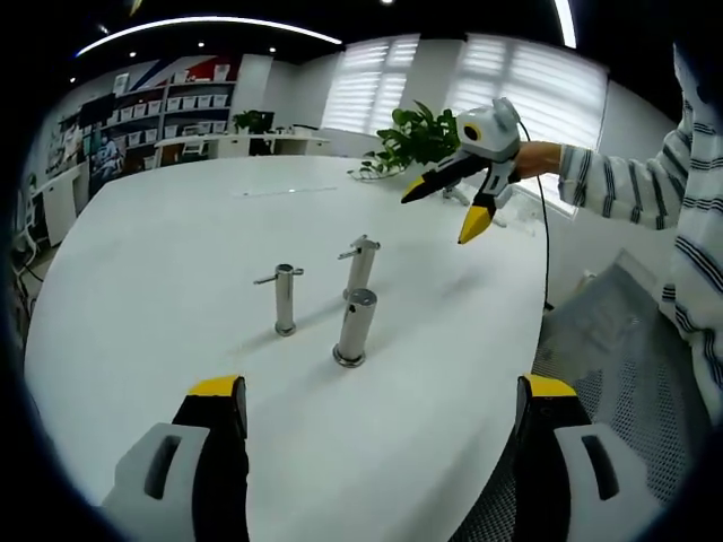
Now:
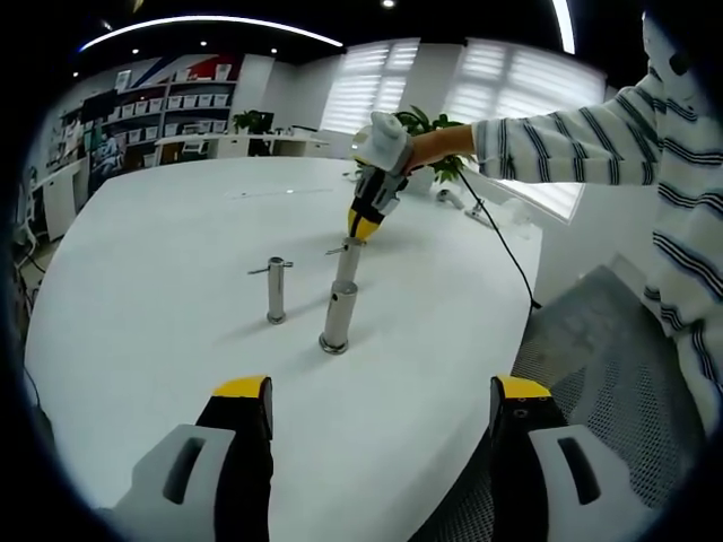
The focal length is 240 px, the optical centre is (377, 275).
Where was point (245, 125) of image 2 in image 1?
[245, 125]
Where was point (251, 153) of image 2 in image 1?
[252, 152]
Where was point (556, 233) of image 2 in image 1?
[560, 228]
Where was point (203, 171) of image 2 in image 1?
[204, 171]
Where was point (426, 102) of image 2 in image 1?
[428, 98]
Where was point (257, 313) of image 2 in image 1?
[263, 324]
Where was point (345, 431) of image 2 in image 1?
[365, 450]
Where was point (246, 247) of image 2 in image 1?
[251, 252]
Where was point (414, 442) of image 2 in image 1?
[436, 456]
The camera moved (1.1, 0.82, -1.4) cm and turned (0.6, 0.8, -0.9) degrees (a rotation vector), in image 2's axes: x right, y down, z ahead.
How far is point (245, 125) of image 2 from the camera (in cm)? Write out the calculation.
Same point in image 1: (245, 125)
Lens distortion: too large to triangulate
Estimated depth ~ 236.0 cm
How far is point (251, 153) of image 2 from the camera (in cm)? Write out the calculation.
Same point in image 1: (252, 152)
Lens distortion: too large to triangulate
Estimated depth ~ 297.3 cm
